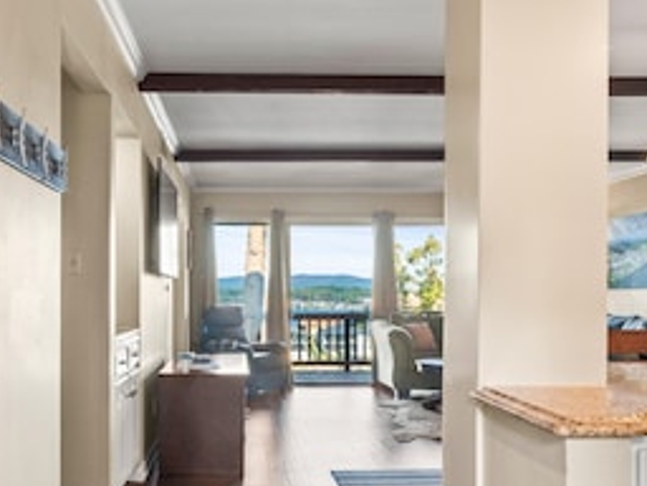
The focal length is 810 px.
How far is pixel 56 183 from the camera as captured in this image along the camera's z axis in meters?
2.57

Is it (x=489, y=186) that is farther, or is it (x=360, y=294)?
(x=360, y=294)

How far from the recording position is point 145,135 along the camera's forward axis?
524 cm

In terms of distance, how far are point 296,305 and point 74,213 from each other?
816cm

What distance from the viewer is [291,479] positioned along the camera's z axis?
4.85 meters

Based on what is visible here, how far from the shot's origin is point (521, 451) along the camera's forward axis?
1757 mm

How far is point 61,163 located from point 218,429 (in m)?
2.74

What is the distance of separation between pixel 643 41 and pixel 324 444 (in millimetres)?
3431

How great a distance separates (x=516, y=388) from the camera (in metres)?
1.97

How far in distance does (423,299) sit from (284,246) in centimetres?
219

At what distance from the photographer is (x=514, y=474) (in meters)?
1.79

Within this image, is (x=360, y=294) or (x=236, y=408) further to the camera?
(x=360, y=294)

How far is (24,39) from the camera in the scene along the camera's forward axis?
225 centimetres

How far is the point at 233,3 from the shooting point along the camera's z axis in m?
3.86

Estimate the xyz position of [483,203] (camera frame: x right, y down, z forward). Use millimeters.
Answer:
(391, -93, 2041)

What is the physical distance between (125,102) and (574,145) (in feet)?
9.58

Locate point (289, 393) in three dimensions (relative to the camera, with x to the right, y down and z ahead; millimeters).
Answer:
(-405, 1729, 9170)

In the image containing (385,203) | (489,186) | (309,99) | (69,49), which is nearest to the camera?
(489,186)

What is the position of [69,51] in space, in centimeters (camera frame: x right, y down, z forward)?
(-98, -73, 311)

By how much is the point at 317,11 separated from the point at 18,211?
2.22m

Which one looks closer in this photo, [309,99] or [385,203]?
[309,99]

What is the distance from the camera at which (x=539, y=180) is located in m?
2.06

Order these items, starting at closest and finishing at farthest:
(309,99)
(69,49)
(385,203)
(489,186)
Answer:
(489,186)
(69,49)
(309,99)
(385,203)
